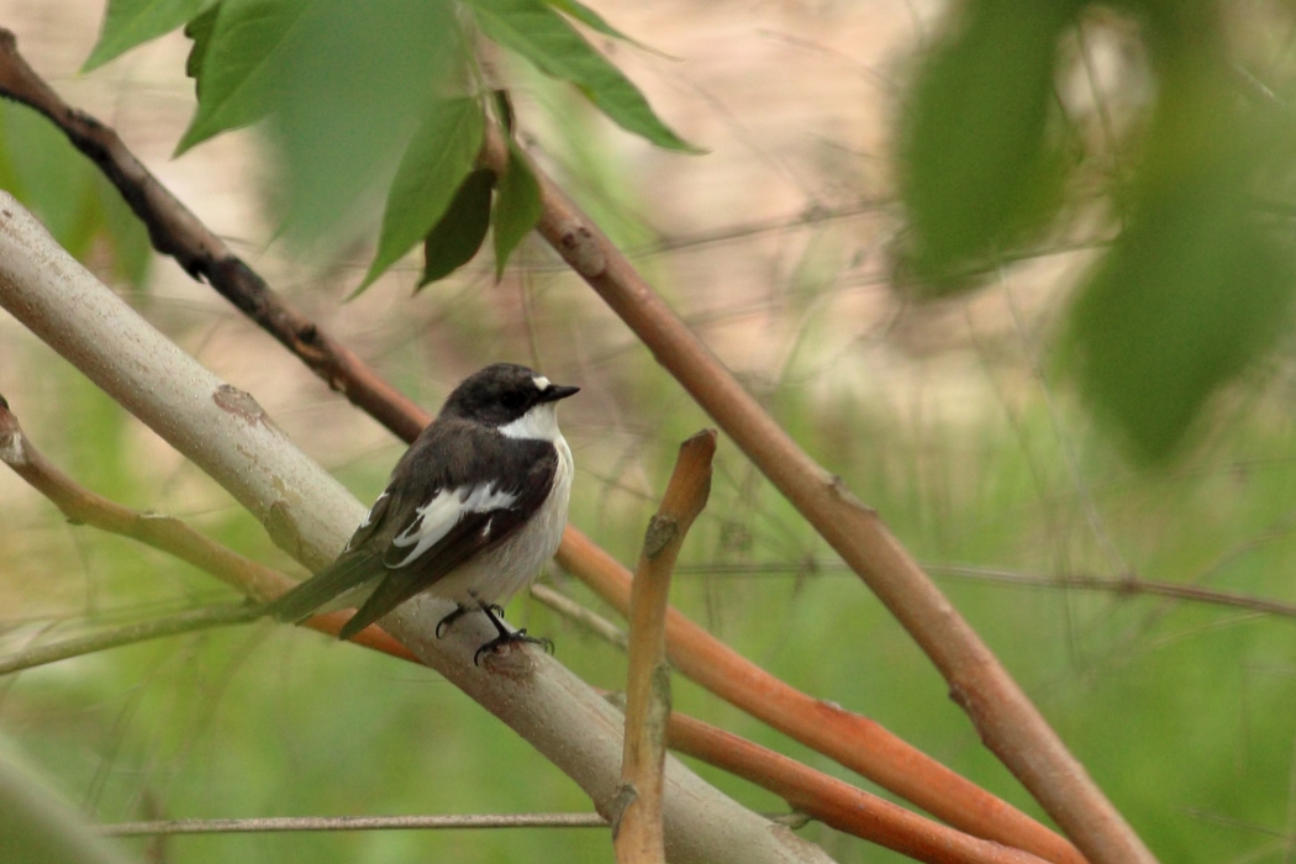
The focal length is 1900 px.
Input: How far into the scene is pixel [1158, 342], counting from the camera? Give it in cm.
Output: It's roughly 29.8 cm from the lens.
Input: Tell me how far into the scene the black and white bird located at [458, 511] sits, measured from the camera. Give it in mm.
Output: Depth: 636 mm.
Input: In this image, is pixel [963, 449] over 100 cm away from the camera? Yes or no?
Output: no
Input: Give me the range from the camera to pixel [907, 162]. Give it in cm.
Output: Roughly 30.1 cm from the viewpoint.
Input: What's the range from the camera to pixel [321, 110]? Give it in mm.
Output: 302 mm.
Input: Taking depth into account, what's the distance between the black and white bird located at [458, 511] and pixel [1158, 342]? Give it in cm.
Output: It's about 37.0 cm.
